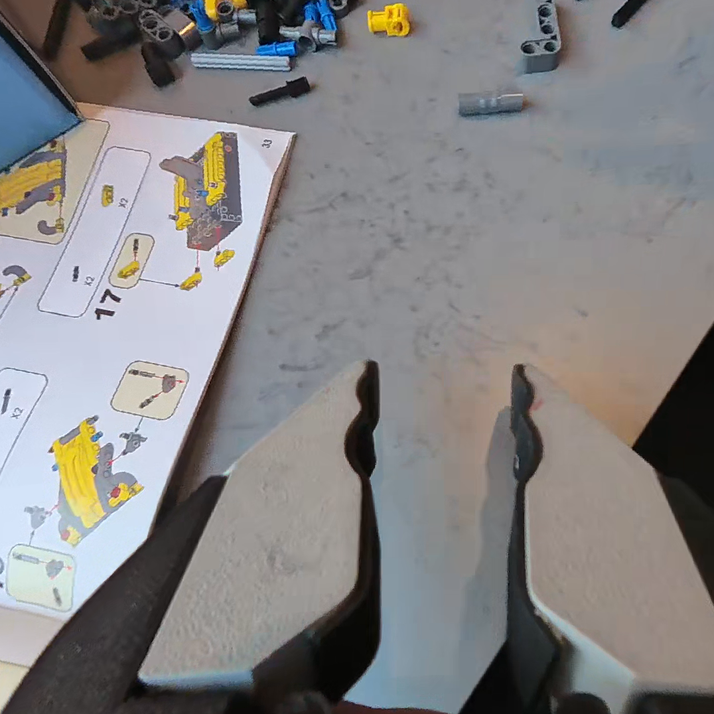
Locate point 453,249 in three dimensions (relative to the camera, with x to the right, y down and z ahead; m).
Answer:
(0.036, -0.037, 0.191)

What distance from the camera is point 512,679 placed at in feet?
0.472

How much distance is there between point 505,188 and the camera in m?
0.195

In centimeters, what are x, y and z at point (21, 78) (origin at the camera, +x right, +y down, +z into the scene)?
(-11.0, -9.2, 21.8)

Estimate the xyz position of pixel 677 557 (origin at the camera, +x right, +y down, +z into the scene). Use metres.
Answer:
(0.047, 0.029, 0.068)

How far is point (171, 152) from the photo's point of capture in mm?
229

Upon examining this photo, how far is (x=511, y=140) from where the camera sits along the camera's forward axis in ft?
0.661

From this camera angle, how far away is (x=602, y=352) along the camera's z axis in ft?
0.546

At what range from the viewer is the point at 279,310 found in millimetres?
198

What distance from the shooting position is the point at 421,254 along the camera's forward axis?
7.60 inches

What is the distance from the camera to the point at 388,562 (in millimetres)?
159

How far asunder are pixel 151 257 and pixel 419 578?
14.7cm

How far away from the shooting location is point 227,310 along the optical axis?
0.198 meters
